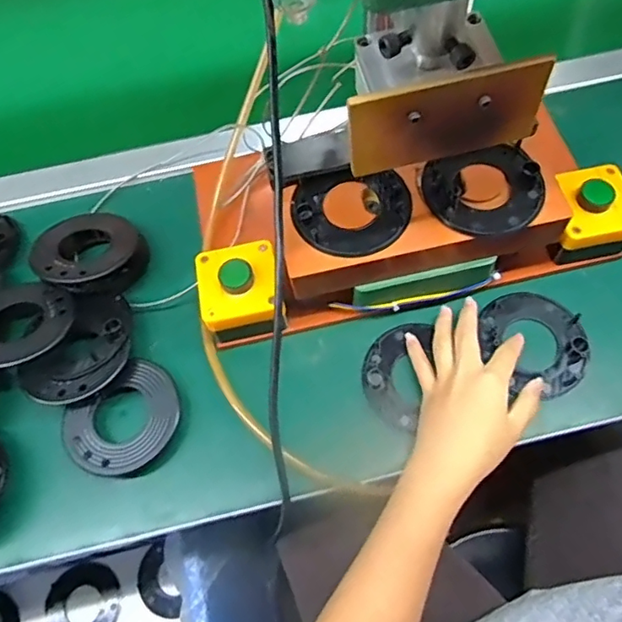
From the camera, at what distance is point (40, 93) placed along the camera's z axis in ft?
3.656

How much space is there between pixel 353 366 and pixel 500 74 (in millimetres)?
284

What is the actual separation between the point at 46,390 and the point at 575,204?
0.473 m

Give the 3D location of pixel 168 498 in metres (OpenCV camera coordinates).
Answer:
(-0.116, 0.152, 0.470)

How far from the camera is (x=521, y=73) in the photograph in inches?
11.82

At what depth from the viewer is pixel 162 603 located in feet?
2.449

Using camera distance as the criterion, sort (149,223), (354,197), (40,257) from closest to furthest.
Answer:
(354,197) < (40,257) < (149,223)

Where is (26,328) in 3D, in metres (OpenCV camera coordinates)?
(-0.244, 0.014, 0.486)

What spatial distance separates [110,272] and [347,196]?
0.752 feet

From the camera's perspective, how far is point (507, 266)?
50.8 cm

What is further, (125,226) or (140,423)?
(125,226)

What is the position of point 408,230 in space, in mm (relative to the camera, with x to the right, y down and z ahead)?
(78, -65, 436)

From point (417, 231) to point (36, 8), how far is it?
94.1 centimetres

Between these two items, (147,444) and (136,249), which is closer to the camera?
(147,444)

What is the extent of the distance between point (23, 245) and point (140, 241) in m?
0.121

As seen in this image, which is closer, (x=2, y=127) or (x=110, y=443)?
(x=110, y=443)

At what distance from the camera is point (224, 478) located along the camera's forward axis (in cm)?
47.3

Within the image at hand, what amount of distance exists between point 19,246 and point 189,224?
0.168 m

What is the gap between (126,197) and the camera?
58.8 cm

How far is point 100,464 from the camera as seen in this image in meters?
0.459

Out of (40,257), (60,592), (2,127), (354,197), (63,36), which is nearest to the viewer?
(354,197)

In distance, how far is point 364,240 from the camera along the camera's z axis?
440mm

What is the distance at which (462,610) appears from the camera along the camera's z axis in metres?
0.550
